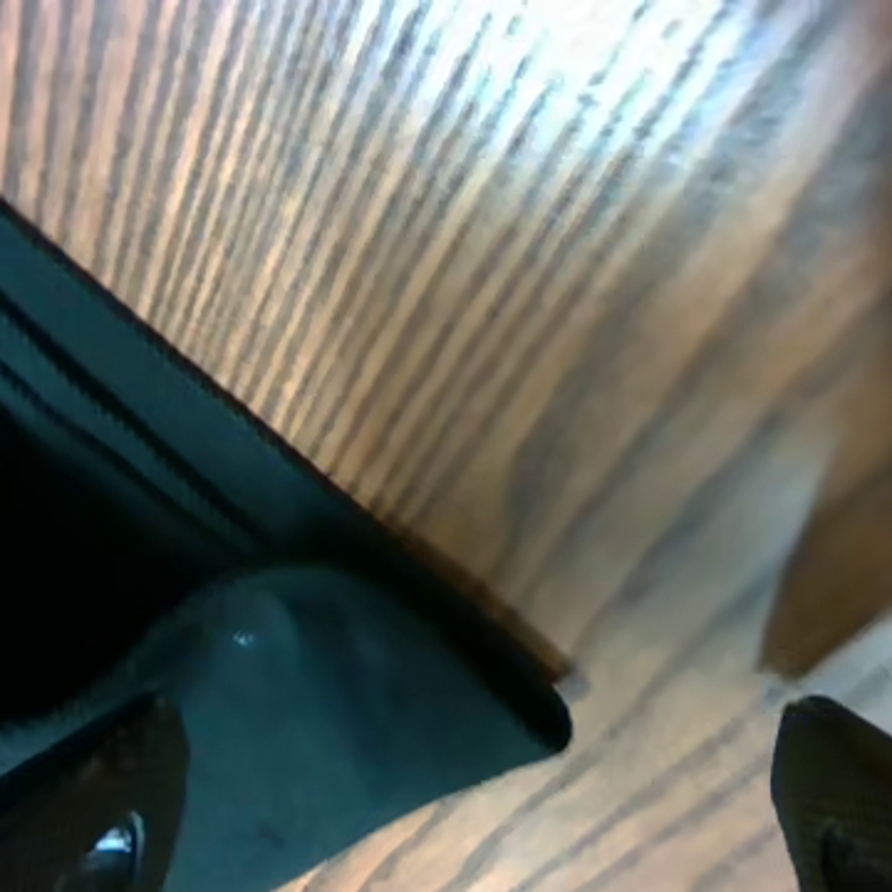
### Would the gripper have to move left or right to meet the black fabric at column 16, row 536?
Left.

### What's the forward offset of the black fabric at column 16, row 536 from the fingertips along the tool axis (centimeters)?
Approx. 4.4 cm.

